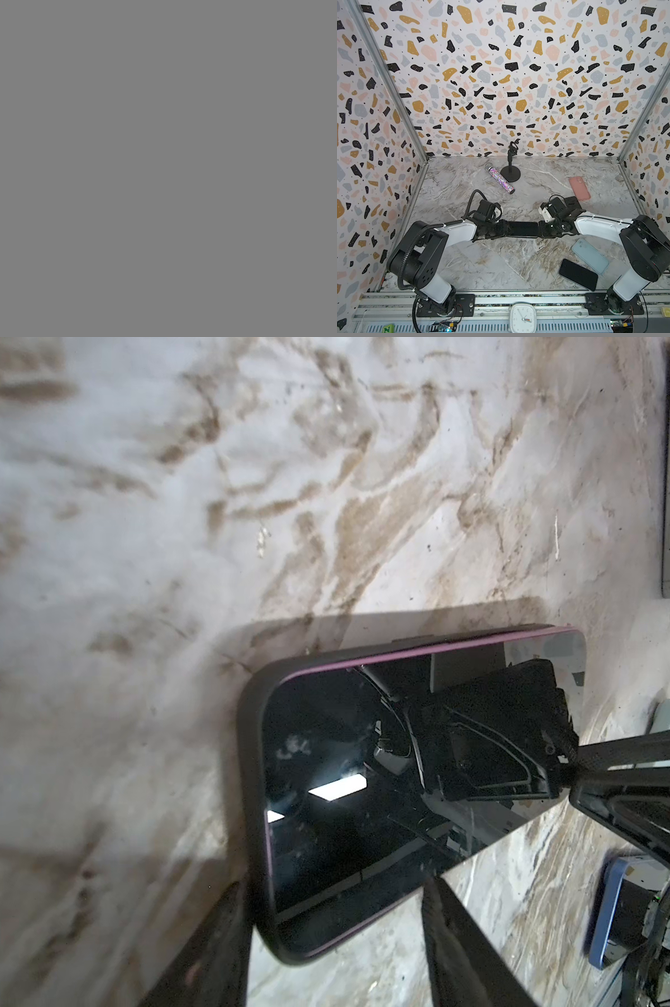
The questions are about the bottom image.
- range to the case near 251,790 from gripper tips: 0.035 meters
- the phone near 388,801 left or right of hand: right
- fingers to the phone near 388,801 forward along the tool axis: 0.022 meters
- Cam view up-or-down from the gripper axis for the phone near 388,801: up
